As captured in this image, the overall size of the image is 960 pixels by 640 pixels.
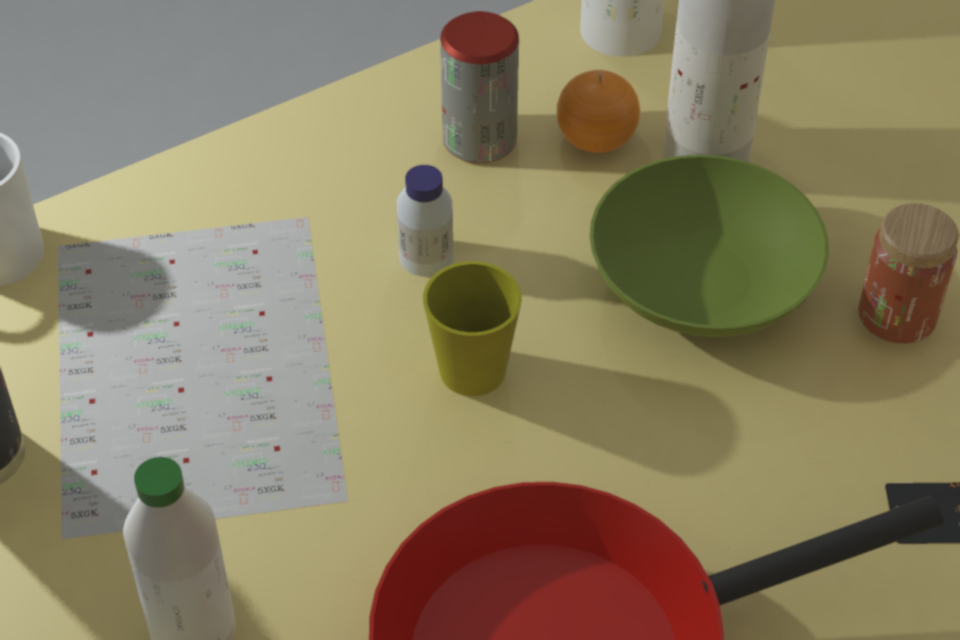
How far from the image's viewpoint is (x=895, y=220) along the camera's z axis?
1380mm

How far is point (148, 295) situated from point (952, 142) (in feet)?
2.333

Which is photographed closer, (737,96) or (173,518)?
(173,518)

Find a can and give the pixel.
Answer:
[479, 86]

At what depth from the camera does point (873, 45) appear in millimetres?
1672

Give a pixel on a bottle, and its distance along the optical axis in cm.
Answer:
(177, 557), 114.5 cm

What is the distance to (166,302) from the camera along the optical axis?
1464 mm

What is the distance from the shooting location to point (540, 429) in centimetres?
138.0

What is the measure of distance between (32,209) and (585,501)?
521mm

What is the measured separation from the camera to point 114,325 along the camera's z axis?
1448 mm

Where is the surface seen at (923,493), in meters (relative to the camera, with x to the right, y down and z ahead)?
(0.330, 0.129, 1.340)

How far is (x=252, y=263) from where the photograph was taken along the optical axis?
149.2cm

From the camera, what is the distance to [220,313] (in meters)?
1.457

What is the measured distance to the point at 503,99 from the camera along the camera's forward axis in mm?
1517

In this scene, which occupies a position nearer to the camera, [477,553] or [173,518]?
[173,518]

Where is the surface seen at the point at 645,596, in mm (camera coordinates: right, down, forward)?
(118, 196, 1278)

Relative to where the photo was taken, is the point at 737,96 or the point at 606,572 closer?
the point at 606,572

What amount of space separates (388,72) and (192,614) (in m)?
0.629

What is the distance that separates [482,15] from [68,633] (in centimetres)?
61.1
